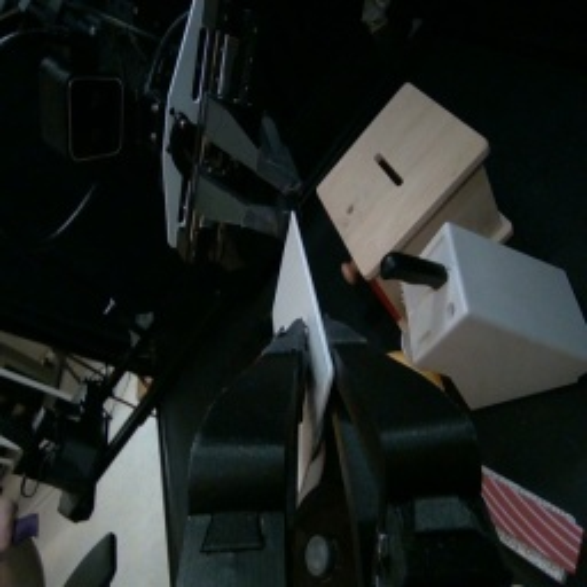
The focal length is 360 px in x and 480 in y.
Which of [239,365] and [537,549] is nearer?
[537,549]

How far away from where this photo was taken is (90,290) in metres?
0.799

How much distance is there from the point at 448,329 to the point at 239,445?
0.243 m

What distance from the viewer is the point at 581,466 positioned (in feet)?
0.925

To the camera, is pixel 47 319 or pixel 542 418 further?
pixel 47 319

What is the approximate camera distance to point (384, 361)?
0.336ft

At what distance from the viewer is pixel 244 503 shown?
7.1cm

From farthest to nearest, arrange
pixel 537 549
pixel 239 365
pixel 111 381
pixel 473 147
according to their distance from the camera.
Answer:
pixel 111 381, pixel 239 365, pixel 473 147, pixel 537 549

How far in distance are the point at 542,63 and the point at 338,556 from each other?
0.528 meters

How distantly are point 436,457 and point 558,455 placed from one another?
30.3 cm

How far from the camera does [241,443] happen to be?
0.074 meters

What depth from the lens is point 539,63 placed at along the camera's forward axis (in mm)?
476

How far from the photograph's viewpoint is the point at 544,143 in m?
0.422

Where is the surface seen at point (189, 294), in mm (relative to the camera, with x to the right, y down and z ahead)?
(-257, 0, 890)

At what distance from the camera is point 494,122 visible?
1.595 feet

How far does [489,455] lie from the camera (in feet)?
1.082

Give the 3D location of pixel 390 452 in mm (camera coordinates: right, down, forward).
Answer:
(20, 24, 72)

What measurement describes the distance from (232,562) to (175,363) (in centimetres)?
79.5

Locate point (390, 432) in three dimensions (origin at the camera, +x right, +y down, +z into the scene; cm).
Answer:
(2.1, 2.2, 7.6)

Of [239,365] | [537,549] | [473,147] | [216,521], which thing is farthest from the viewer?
[239,365]

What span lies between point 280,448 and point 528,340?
276 millimetres

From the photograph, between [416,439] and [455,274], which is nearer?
[416,439]

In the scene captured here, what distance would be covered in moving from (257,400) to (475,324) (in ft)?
0.770
